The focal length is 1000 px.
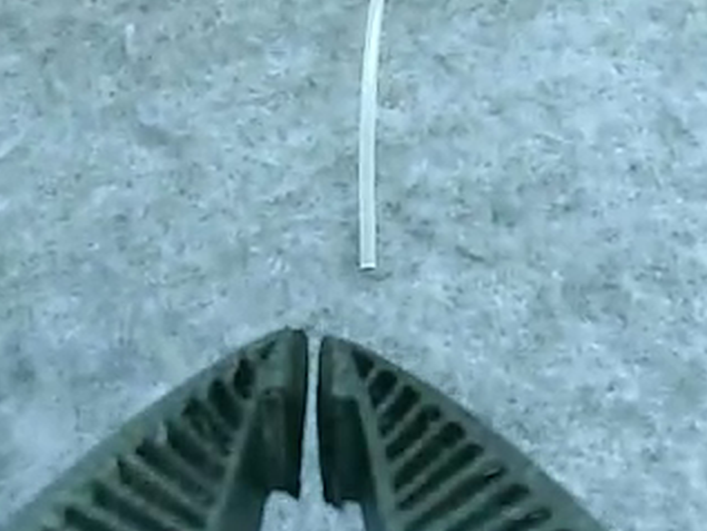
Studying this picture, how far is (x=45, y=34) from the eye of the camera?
216mm

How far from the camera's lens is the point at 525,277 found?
18.8 centimetres

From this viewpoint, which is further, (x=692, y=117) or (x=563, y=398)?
(x=692, y=117)

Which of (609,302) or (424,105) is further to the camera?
(424,105)

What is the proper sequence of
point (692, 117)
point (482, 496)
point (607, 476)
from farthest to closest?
1. point (692, 117)
2. point (607, 476)
3. point (482, 496)

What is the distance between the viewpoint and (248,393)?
12.0cm

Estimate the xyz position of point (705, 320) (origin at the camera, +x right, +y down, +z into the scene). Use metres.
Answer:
(0.064, 0.010, 0.183)

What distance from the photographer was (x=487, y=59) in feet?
0.695

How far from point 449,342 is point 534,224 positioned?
30 mm

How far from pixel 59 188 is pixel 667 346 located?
11.9cm

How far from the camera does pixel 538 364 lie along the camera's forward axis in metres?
0.180

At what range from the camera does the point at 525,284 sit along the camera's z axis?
0.614 feet

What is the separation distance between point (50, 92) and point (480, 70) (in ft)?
0.297

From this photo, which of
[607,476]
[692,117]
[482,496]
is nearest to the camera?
[482,496]

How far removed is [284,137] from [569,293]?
2.55 inches

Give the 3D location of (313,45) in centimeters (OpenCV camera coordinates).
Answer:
(-0.9, -4.7, 21.4)

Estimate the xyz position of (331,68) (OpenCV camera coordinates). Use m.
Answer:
(-0.005, -0.042, 0.211)

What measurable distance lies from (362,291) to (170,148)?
0.165ft

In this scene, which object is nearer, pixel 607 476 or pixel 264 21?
pixel 607 476

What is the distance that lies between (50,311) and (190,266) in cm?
2.6

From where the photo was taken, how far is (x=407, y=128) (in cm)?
20.4

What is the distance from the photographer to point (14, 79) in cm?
21.1

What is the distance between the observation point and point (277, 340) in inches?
5.03
